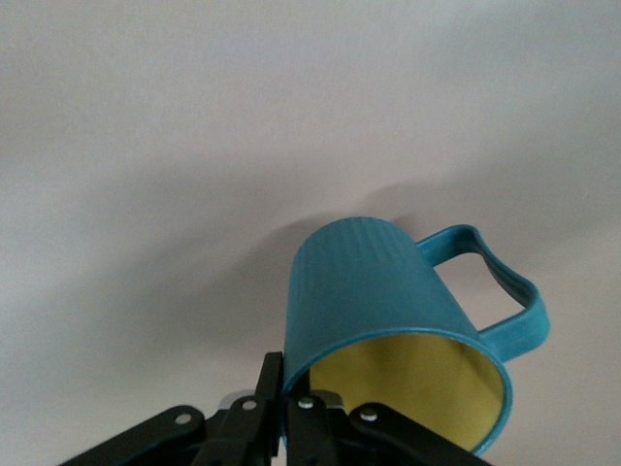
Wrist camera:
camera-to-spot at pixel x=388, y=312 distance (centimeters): 12.5
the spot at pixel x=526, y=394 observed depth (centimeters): 33.0
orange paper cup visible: no
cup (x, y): x=398, y=330
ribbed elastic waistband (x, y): no ribbed elastic waistband visible
